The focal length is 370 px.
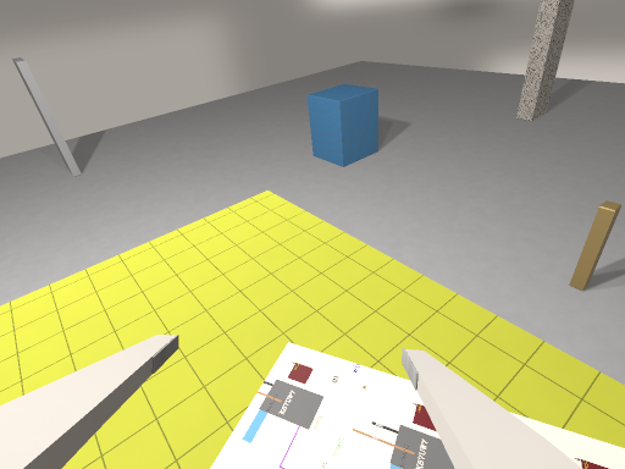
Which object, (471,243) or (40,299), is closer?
(40,299)

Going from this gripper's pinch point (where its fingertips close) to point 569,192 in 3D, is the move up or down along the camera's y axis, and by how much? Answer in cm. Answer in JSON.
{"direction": "up", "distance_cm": 27.3}

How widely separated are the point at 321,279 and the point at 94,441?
0.270 m

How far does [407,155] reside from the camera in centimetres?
261.5

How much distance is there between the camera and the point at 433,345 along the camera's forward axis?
35.8 cm

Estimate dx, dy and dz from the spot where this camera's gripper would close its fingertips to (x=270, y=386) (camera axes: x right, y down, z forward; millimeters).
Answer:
(-30, 94, 192)

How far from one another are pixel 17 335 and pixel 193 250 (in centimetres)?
22.0

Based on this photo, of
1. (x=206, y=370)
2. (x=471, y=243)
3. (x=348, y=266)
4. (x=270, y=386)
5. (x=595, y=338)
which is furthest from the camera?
(x=471, y=243)

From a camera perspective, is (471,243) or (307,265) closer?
(307,265)

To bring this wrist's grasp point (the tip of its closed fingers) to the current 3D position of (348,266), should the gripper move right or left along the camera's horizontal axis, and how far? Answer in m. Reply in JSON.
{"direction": "right", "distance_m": 0.055}

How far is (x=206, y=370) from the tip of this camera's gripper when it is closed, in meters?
0.249

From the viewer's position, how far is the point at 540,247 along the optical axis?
5.375ft

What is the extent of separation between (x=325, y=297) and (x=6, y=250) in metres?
2.394

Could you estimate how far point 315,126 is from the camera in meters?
2.607

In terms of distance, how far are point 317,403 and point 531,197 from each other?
2076mm

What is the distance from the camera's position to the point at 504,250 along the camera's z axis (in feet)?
5.386

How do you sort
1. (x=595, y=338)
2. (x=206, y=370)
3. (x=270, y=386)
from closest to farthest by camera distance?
(x=270, y=386), (x=206, y=370), (x=595, y=338)

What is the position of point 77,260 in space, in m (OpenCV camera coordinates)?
(-1.225, 0.137, 1.920)

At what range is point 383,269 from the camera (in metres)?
0.458

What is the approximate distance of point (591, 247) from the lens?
4.284ft

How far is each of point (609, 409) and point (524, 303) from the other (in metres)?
1.228

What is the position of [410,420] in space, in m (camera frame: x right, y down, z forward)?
(0.080, 0.151, 0.299)

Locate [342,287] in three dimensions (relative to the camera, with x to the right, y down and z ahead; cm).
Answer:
(3.6, 6.3, 43.8)

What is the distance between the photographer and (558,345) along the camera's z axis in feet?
3.991

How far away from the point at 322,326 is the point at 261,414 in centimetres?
10.9

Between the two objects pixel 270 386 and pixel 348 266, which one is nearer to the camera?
pixel 270 386

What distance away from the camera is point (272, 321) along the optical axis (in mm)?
404
